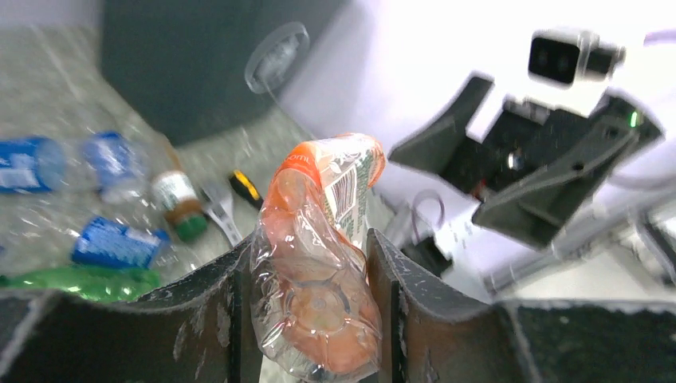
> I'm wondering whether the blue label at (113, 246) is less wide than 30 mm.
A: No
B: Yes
A: No
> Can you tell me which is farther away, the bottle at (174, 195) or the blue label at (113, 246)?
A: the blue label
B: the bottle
B: the bottle
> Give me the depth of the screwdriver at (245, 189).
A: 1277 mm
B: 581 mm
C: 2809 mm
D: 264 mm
B: 581 mm
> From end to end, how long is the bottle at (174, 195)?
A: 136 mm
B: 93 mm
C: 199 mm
A: 136 mm
